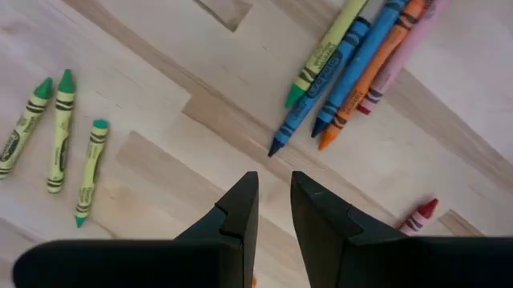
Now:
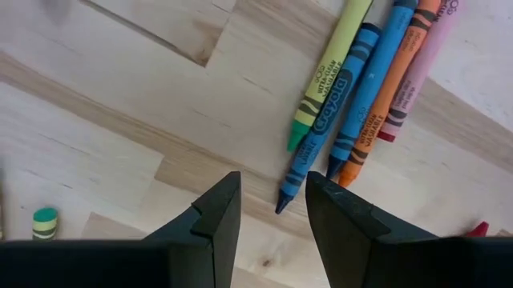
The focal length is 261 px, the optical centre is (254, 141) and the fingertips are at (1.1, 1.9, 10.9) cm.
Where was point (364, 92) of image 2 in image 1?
[350, 71]
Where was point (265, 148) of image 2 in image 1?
[267, 102]
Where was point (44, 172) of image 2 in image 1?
[106, 93]
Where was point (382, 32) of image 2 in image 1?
[372, 26]
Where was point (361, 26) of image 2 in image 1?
[356, 18]
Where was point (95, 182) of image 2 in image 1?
[139, 106]
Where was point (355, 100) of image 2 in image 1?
[342, 76]
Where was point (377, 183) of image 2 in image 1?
[350, 148]
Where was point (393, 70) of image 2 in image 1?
[376, 58]
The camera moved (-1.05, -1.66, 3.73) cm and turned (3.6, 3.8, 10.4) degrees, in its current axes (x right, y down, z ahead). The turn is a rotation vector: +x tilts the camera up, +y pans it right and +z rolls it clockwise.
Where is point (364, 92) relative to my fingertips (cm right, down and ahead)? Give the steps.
Match in image 1: (350, 71)
Lens distortion: small
Without the rotation = (350, 71) rotated by (-3.6, -3.8, -10.4) degrees = (317, 75)
Shift in x = 317 − 364 = -47 px
Pixels from centre = 317 − 254 = 63 px
Depth = (focal length × move right − pixels from centre × move ahead) ÷ shift = (261 × (-1.05) − 63 × 3.73) ÷ (-47) = (-274.05 − 234.99) ÷ (-47) = -509.04 ÷ (-47) = 10.8 cm
Right of the camera = (x − centre x) × depth ÷ focal length = (364 − 254) × 10.8 ÷ 261 = 4.6 cm
Down from the camera = (y − centre y) × depth ÷ focal length = (92 − 141) × 10.8 ÷ 261 = -2.0 cm
From the fingertips = (right, down, depth) − fingertips = (4.6, -2.0, 10.8) − (1.1, 1.9, 10.9) = (3.5, -3.9, -0.1) cm
Between the fingers? no
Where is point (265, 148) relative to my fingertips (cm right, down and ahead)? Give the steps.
Match in image 1: (267, 102)
Lens distortion: small
Without the rotation = (267, 102) rotated by (-3.6, -3.8, -10.4) degrees = (244, 118)
Shift in y = 118 − 148 = -30 px
Pixels from centre = 118 − 141 = -23 px
Depth = (focal length × move down − pixels from centre × move ahead) ÷ shift = (261 × (-1.66) − (-23) × 3.73) ÷ (-30) = (-433.26 − (-85.79)) ÷ (-30) = -347.47 ÷ (-30) = 11.6 cm
Right of the camera = (x − centre x) × depth ÷ focal length = (265 − 254) × 11.6 ÷ 261 = 0.5 cm
Down from the camera = (y − centre y) × depth ÷ focal length = (148 − 141) × 11.6 ÷ 261 = 0.3 cm
From the fingertips = (right, down, depth) − fingertips = (0.5, 0.3, 11.6) − (1.1, 1.9, 10.9) = (-0.6, -1.6, 0.7) cm
Between the fingers? maybe
